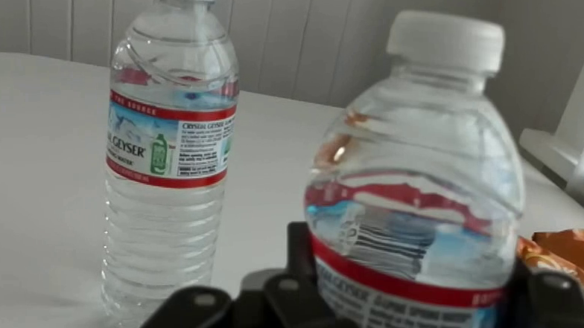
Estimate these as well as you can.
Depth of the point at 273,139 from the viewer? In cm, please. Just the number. 64.6
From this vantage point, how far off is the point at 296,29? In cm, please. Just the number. 109.5
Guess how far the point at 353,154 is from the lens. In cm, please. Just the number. 13.7
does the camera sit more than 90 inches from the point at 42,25 no
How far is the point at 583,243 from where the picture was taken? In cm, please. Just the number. 46.4
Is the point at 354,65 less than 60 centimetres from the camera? no
